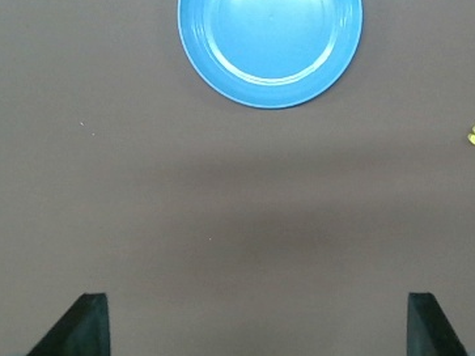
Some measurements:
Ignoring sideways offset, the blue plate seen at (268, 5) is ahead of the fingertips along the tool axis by 409 millimetres.
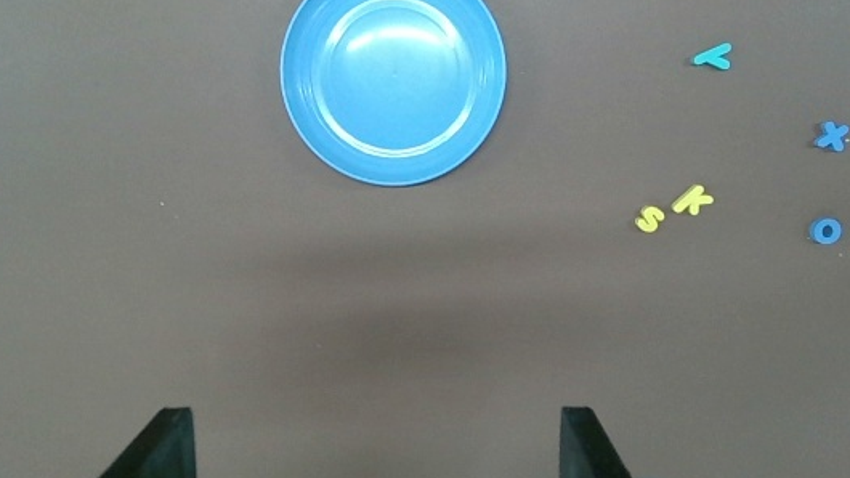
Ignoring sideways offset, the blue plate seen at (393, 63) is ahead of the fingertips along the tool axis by 409 millimetres.
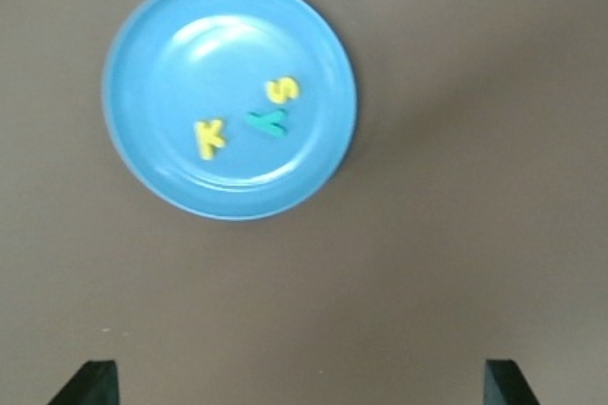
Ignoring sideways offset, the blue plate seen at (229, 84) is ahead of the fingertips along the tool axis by 349 millimetres.
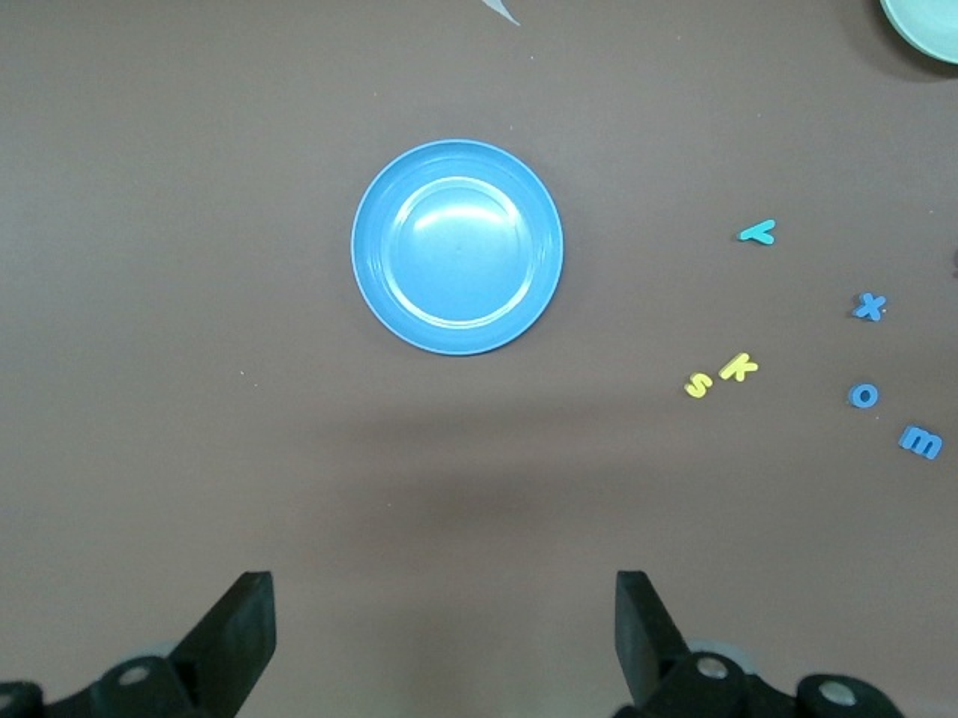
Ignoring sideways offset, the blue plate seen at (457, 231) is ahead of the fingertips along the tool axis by 407 millimetres.
